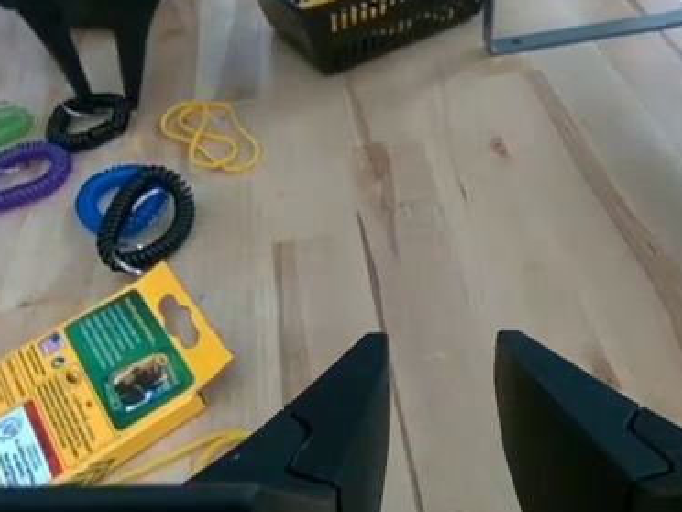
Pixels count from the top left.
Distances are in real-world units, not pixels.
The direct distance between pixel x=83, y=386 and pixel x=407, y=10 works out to 284mm.
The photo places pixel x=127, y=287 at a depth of 276mm.
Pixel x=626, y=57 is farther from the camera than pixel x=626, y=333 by 128mm.
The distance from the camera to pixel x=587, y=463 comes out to 66mm.
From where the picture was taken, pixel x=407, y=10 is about 376mm away.
